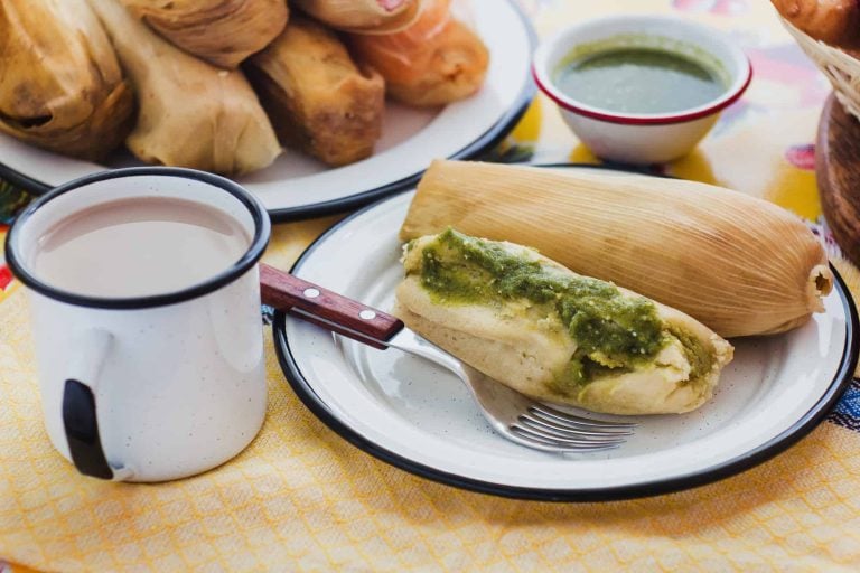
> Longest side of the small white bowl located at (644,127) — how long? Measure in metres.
0.092 m.
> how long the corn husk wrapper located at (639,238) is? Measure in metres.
0.155 m.
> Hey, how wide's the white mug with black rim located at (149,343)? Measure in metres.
0.072 m.
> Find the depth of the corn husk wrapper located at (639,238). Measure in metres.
0.606 m.
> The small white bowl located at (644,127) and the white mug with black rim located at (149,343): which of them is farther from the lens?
The small white bowl.
